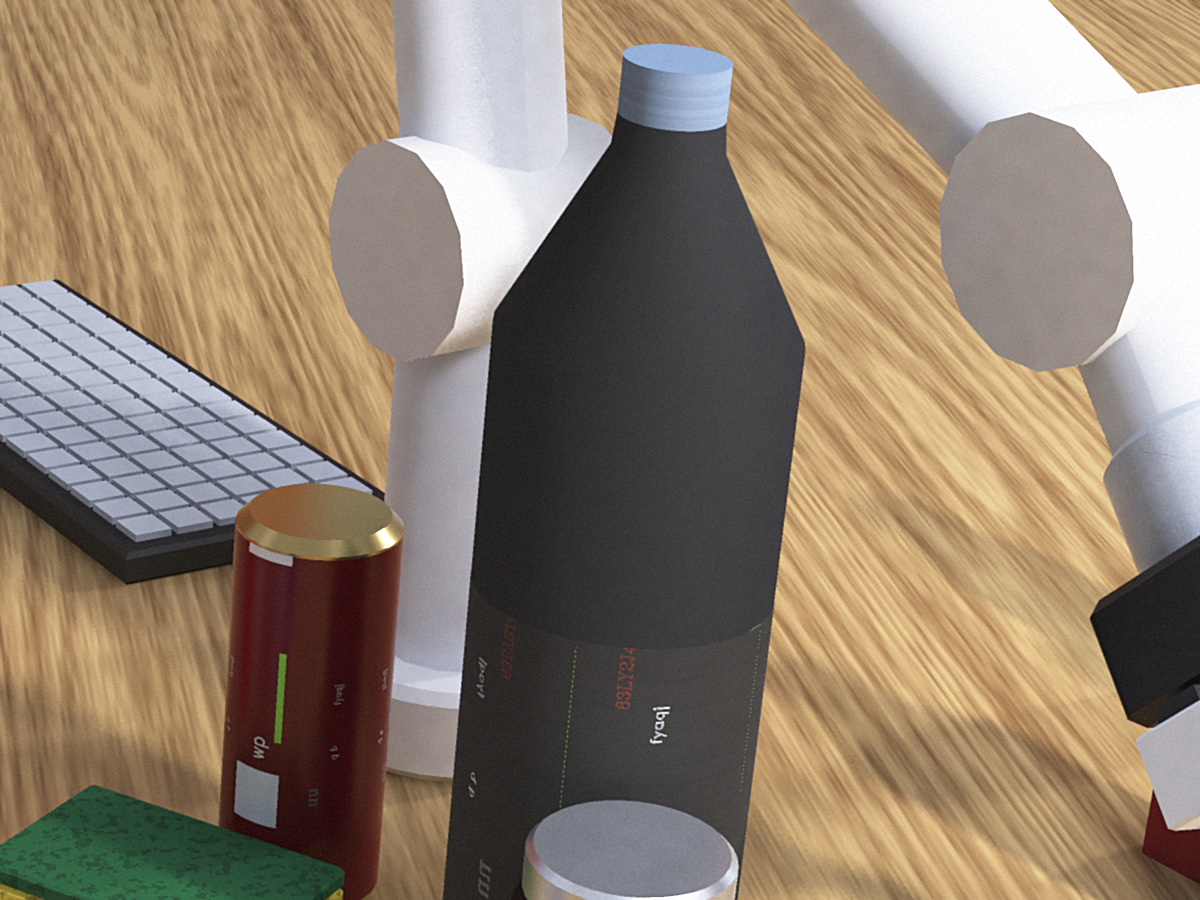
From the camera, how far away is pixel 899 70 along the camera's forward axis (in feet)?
3.14

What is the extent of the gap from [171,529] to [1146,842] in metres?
0.41

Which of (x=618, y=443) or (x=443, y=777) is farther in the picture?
(x=443, y=777)

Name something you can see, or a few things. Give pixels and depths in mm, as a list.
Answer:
- bottle (628, 493): 871 mm

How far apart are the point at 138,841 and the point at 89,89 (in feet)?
3.17

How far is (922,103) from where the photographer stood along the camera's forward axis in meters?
0.95

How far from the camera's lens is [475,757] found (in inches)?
36.40

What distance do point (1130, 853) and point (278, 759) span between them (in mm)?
316

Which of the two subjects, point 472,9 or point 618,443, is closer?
point 618,443

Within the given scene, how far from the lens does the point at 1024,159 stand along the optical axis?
92.1cm

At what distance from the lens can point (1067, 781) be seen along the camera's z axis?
3.878ft

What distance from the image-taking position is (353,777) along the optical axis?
1.02 m

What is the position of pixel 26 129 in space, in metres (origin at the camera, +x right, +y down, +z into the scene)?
(-0.325, -0.181, 1.820)

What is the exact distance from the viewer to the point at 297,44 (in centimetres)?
204.6

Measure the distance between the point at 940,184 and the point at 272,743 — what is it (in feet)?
3.15

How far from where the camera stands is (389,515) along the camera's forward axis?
1012 millimetres

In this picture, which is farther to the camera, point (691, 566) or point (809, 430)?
point (809, 430)

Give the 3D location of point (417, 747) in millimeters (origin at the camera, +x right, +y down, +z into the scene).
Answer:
(-64, 104, 1128)
